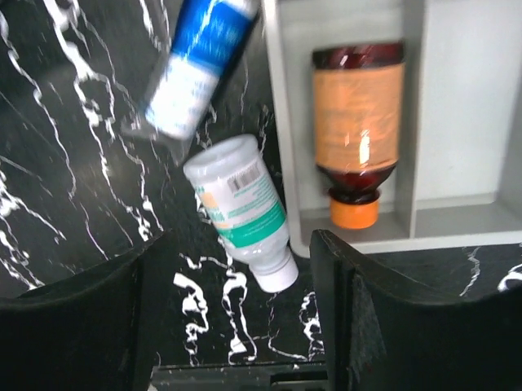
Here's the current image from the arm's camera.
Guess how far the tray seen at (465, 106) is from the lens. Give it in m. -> Looks like 0.185m.
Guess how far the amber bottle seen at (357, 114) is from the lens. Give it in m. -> Looks like 0.149m.
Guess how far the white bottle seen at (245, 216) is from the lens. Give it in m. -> Looks like 0.180m.
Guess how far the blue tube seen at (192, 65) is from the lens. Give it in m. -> Looks like 0.160m.
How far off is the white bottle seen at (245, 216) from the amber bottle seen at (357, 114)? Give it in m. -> Close to 0.079m.
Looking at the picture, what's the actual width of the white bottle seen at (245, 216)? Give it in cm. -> 4.1cm, roughly.
